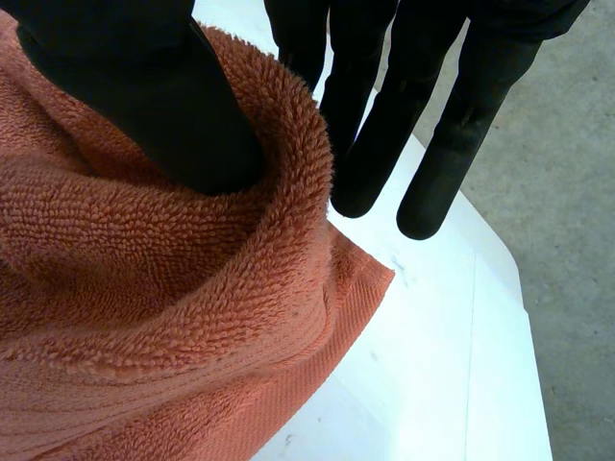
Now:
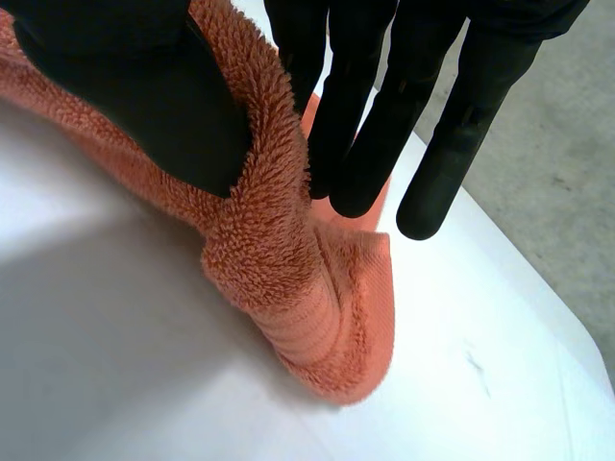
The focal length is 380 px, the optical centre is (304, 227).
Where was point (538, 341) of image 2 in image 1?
[460, 254]
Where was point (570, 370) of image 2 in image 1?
[485, 277]
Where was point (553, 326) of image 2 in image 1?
[476, 245]
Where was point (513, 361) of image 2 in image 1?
[433, 266]
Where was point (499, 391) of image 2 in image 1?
[416, 284]
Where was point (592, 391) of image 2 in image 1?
[502, 293]
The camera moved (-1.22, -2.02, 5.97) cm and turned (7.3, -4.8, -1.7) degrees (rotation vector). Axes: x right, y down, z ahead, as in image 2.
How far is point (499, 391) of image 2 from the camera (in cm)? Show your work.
In image 1: (416, 284)
Lens distortion: small
With the camera's turn undone = (416, 284) rotated by (-7.3, 4.8, 1.7) degrees = (453, 341)
Shift in y = 341 - 391 = -50 px
Pixels from centre = 341 - 227 = 114 px
Depth = (focal length * move down - pixels from centre * move ahead) / shift = (380 * (-2.02) - 114 * 5.97) / (-50) = (-767.6 - 680.58) / (-50) = -1448.18 / (-50) = 29.0 cm
